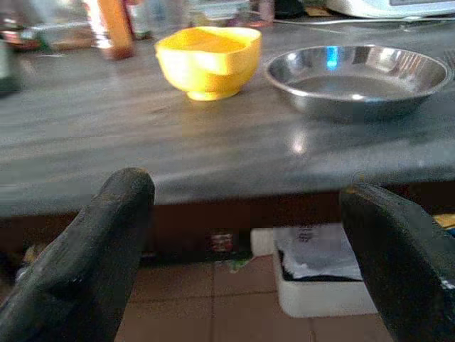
Can I get the width of the bowl? Reply in plain English.
=> Just about 3.9 inches.
